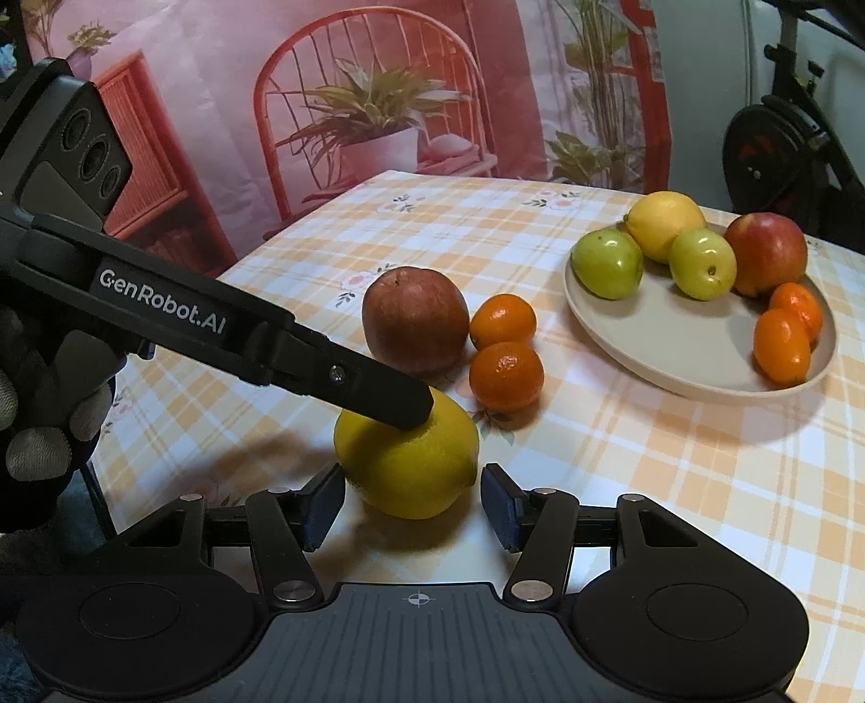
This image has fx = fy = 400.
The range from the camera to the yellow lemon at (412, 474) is 5 inches.
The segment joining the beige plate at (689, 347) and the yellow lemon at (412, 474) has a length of 7 inches.
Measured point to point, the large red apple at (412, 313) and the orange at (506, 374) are 2 inches apart.
